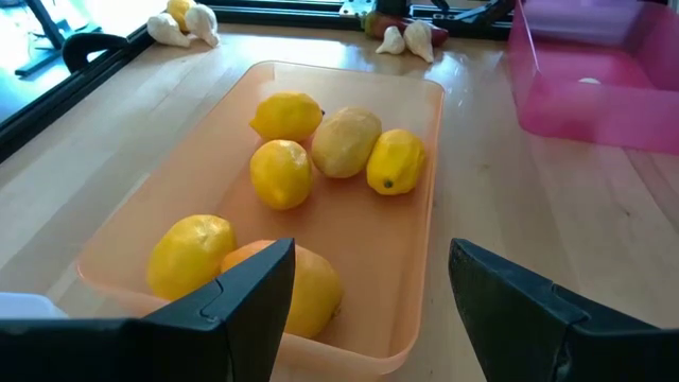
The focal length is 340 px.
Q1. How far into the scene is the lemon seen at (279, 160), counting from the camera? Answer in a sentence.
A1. The range from the camera to the lemon seen at (279, 160) is 26.8 centimeters.

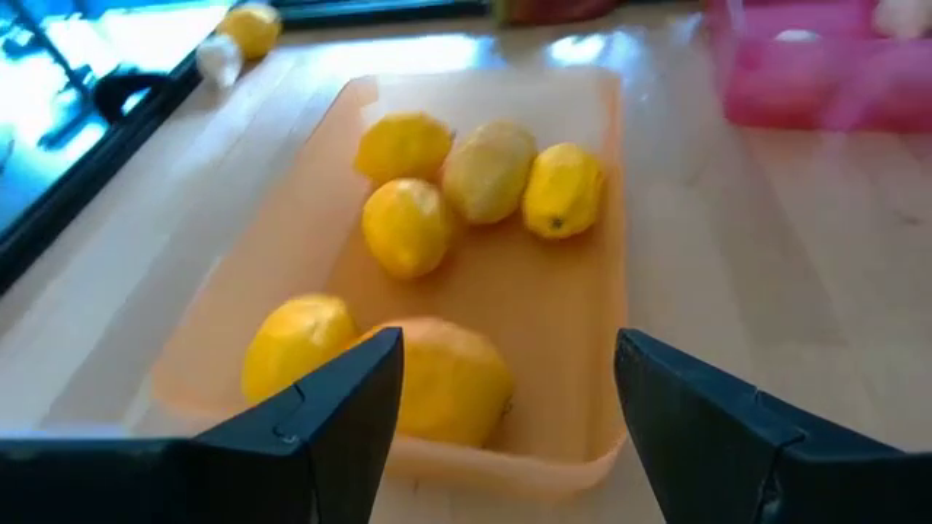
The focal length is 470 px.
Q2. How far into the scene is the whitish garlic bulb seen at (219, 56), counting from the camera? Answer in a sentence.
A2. The range from the camera to the whitish garlic bulb seen at (219, 56) is 49.4 centimeters.

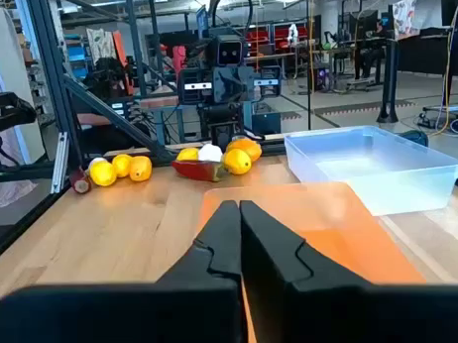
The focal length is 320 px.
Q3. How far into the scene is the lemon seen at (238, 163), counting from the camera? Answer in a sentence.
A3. The range from the camera to the lemon seen at (238, 163) is 65.7 centimeters.

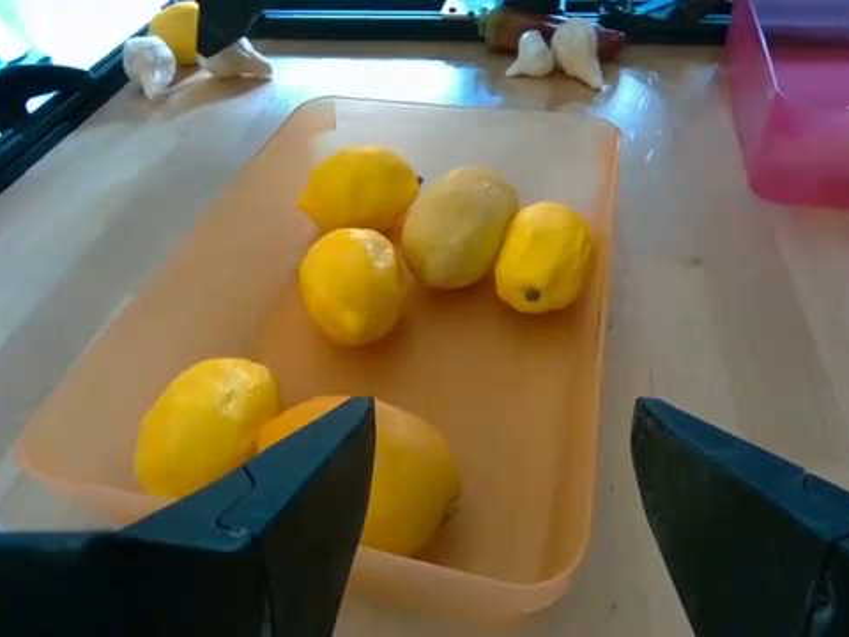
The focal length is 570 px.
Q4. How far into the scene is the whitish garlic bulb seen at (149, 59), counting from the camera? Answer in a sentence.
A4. The range from the camera to the whitish garlic bulb seen at (149, 59) is 49.8 centimeters.

